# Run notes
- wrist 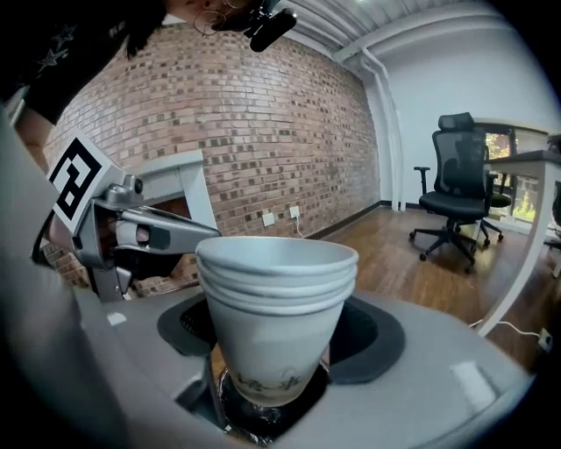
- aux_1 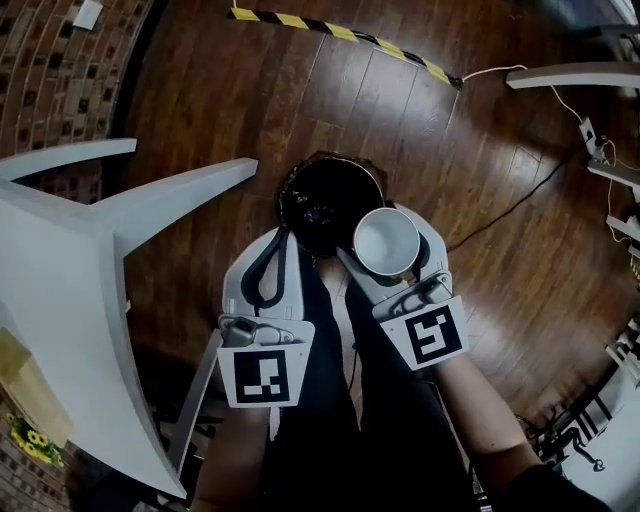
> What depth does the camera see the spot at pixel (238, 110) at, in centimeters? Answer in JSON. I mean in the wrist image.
{"answer_cm": 72.4}
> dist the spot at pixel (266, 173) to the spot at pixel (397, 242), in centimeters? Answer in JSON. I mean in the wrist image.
{"answer_cm": 123.7}
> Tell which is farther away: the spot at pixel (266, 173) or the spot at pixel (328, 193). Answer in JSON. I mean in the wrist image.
{"answer": "spot at pixel (328, 193)"}
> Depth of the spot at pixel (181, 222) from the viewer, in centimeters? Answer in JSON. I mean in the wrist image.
{"answer_cm": 11.2}
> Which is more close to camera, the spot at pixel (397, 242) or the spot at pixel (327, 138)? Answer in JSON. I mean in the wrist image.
{"answer": "spot at pixel (397, 242)"}
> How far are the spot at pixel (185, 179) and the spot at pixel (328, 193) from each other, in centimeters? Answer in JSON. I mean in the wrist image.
{"answer_cm": 123.0}
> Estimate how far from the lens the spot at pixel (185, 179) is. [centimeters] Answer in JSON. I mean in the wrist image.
{"answer_cm": 23.5}
